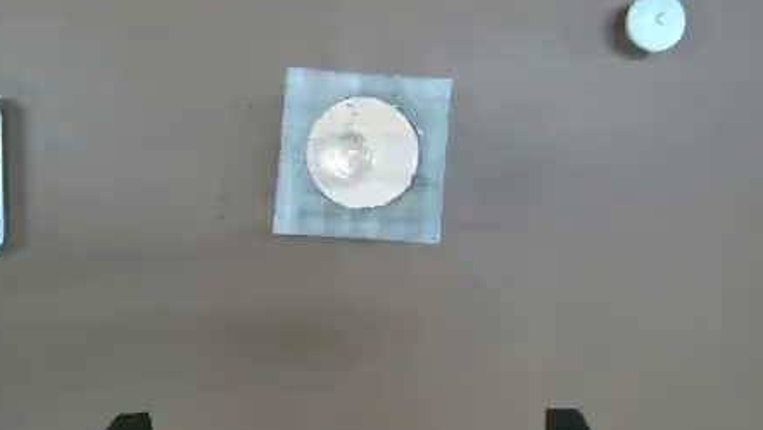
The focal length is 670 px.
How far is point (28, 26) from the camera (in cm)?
63.1
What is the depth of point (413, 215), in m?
0.508
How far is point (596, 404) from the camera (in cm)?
62.7
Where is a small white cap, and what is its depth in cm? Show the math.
Location: (656, 14)
Endpoints: (634, 44), (678, 0)
Span in the image = sqrt((678 - 634)^2 + (44 - 0)^2) = 62 px
Real span ≈ 5.4 cm
Depth = focal length * real span / span in the image = 670 * 5.4 / 62 = 58.4 cm
